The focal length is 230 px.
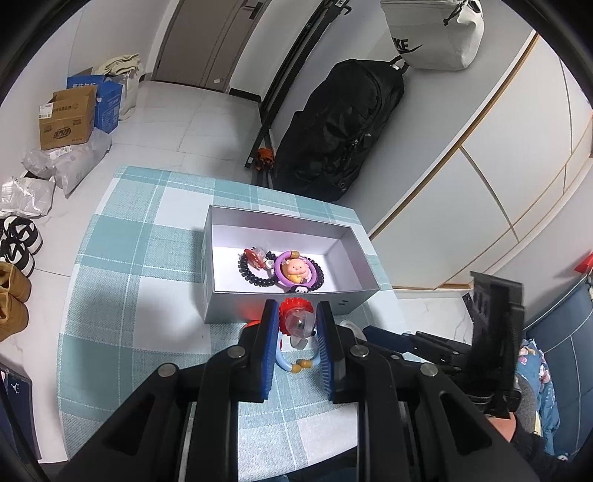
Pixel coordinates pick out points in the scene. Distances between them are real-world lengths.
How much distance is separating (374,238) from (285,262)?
0.374m

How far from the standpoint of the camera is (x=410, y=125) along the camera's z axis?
0.421 meters

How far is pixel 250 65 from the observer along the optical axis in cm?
167.1

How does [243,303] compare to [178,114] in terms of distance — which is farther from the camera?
[178,114]

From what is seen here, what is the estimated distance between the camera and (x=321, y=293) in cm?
20.2

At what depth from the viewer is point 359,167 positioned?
54.8cm

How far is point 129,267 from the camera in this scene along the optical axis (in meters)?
0.187

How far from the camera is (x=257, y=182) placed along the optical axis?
1103mm

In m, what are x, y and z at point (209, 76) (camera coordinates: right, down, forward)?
(-0.865, -1.771, 1.664)

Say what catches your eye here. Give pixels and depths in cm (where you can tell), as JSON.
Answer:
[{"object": "teal-and-white checked cloth", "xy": [148, 260], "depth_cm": 20.4}, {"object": "black beaded bracelet", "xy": [255, 279]}, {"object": "small red-and-clear charm", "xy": [255, 257]}]

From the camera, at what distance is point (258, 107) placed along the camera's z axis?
192.6cm

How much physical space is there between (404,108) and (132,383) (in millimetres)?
680

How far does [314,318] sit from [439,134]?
18.20 inches

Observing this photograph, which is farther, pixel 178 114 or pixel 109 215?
pixel 178 114

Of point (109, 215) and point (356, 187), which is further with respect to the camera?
point (356, 187)

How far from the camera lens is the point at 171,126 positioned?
3.607 ft

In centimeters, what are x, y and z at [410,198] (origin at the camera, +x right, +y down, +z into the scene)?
(25.7, -12.1, 45.8)

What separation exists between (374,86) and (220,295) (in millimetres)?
498
